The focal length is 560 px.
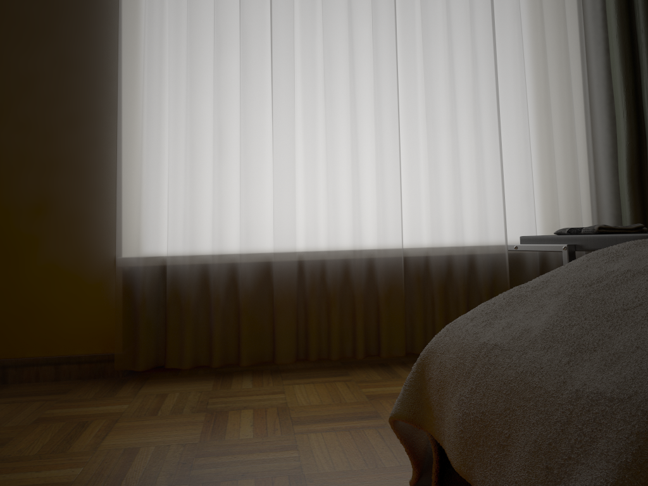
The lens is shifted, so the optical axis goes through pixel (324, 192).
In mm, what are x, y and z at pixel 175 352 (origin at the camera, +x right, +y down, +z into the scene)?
(-582, 628, 2191)

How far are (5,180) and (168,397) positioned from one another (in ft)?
3.64

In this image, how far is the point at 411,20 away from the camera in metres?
2.44

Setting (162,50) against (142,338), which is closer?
(142,338)

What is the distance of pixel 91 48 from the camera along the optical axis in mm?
2335

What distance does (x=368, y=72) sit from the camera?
2414 mm

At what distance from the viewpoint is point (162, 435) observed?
5.09ft

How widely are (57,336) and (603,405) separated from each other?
2159 millimetres

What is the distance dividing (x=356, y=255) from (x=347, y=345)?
373 millimetres

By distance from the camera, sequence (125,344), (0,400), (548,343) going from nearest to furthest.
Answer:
(548,343) < (0,400) < (125,344)

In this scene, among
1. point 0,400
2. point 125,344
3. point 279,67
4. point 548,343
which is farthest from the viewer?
point 279,67

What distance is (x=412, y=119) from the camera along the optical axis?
2.40 metres

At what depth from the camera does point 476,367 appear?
2.76ft

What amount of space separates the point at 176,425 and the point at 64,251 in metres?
0.98

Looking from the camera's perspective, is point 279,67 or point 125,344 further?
point 279,67

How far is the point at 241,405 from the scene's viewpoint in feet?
5.92

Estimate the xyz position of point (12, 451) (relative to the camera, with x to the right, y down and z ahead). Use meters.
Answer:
(-0.81, 0.68, 1.46)

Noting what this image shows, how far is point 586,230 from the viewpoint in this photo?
1601 millimetres

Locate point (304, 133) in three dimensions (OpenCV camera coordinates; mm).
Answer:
(-84, -250, 2344)

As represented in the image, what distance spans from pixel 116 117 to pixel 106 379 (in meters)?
1.06

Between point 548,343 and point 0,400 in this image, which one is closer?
point 548,343

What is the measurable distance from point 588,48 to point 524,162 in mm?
615

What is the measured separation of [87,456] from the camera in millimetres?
1411
